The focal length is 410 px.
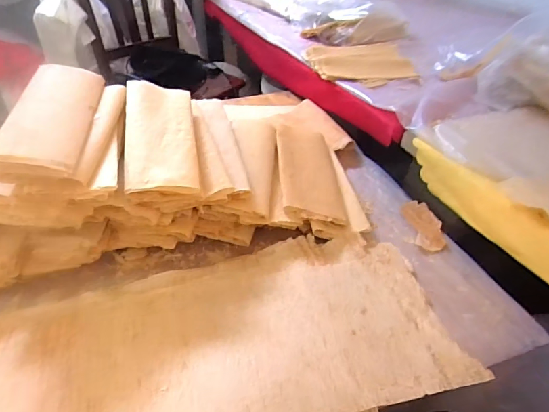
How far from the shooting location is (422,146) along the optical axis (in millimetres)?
801

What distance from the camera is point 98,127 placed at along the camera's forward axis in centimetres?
66.0

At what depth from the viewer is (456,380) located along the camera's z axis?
1.735 feet

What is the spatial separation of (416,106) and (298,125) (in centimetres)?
30.1

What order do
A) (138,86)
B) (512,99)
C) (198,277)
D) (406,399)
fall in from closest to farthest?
(406,399), (198,277), (138,86), (512,99)

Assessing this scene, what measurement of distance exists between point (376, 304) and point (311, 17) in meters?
1.13

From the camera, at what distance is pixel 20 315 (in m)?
0.60

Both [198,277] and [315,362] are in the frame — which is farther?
[198,277]

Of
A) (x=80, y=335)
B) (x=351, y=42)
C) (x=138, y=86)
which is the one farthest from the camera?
(x=351, y=42)

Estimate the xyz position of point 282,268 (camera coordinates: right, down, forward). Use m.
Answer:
(0.013, 0.104, 0.674)

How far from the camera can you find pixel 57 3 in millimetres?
1383

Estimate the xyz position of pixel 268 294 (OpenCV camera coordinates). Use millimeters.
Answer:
(-9, 136, 628)

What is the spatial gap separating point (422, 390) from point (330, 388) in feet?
0.40

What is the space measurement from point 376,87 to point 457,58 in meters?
0.21

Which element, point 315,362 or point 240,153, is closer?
point 315,362

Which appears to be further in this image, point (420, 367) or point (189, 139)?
point (189, 139)

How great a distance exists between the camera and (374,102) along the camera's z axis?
3.073ft

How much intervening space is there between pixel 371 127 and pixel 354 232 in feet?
0.98

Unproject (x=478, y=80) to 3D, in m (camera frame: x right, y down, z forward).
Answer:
(0.471, -0.288, 0.938)

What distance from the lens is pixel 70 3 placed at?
1.39 meters

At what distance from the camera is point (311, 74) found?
3.935 feet

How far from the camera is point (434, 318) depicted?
1.996 feet

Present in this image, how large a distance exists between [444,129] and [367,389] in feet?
1.76
